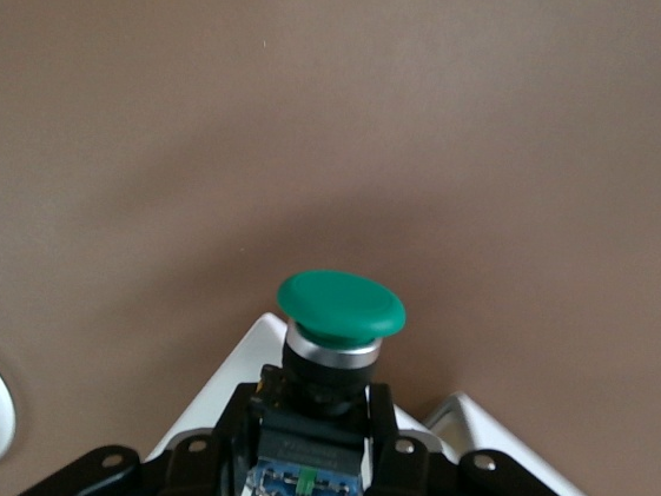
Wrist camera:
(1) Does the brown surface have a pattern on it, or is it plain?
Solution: It is mostly plain, with soft shadows and a few tiny pale specks.
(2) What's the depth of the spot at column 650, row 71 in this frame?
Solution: It's roughly 331 millimeters from the lens.
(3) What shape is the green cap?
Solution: It is a round, slightly domed disc.
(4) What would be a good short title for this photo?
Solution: Push Button Above a Brown Surface
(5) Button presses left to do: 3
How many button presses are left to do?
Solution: 3 presses
